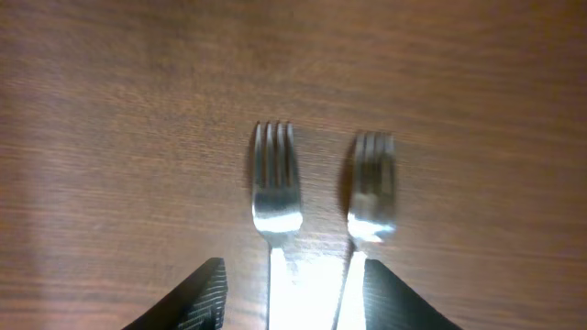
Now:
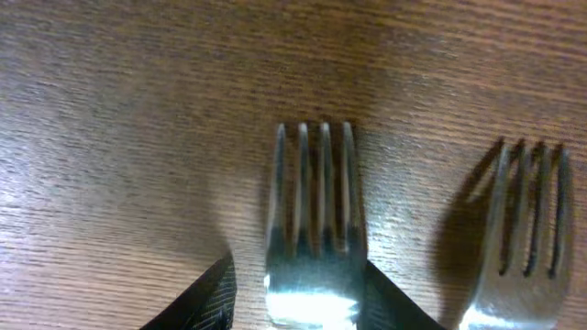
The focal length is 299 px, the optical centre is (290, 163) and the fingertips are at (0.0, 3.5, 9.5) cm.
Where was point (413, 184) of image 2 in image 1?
[320, 154]
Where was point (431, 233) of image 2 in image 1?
[333, 182]
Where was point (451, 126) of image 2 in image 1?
[335, 123]
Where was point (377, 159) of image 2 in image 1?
[301, 141]
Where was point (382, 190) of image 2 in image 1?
[305, 157]
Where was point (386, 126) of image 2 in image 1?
[303, 124]
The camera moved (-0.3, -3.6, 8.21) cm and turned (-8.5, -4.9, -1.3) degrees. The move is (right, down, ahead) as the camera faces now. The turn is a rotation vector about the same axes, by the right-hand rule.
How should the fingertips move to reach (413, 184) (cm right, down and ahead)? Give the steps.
Match in image 1: (320, 154)
Lens distortion: small
Corrected for the turn = (320, 154) rotated by (8.5, 4.9, 1.3) degrees = (348, 110)
Parallax in y = 110 − 184 = -74 px
Pixels from centre = 110 − 163 = -53 px
Depth = (focal length × move down − pixels from centre × move ahead) ÷ parallax = (299 × (-3.6) − (-53) × 8.21) ÷ (-74) = (-1076.4 − (-435.13)) ÷ (-74) = -641.27 ÷ (-74) = 8.7 cm
Right of the camera = (x − centre x) × depth ÷ focal length = (413 − 290) × 8.7 ÷ 299 = 3.6 cm
Down from the camera = (y − centre y) × depth ÷ focal length = (184 − 163) × 8.7 ÷ 299 = 0.6 cm
From the fingertips = (right, down, depth) − fingertips = (3.6, 0.6, 8.7) − (0.0, 3.5, 9.5) = (3.6, -2.9, -0.8) cm
Would closing now pinch that exact spot? no
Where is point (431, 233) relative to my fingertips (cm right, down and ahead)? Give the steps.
Match in image 1: (333, 182)
Lens distortion: small
Corrected for the turn = (333, 182) rotated by (8.5, 4.9, 1.3) degrees = (360, 139)
Parallax in y = 139 − 233 = -94 px
Pixels from centre = 139 − 163 = -24 px
Depth = (focal length × move down − pixels from centre × move ahead) ÷ parallax = (299 × (-3.6) − (-24) × 8.21) ÷ (-94) = (-1076.4 − (-197.04)) ÷ (-94) = -879.36 ÷ (-94) = 9.4 cm
Right of the camera = (x − centre x) × depth ÷ focal length = (431 − 290) × 9.4 ÷ 299 = 4.4 cm
Down from the camera = (y − centre y) × depth ÷ focal length = (233 − 163) × 9.4 ÷ 299 = 2.2 cm
From the fingertips = (right, down, depth) − fingertips = (4.4, 2.2, 9.4) − (0.0, 3.5, 9.5) = (4.4, -1.3, -0.1) cm
Would closing now pinch that exact spot? maybe
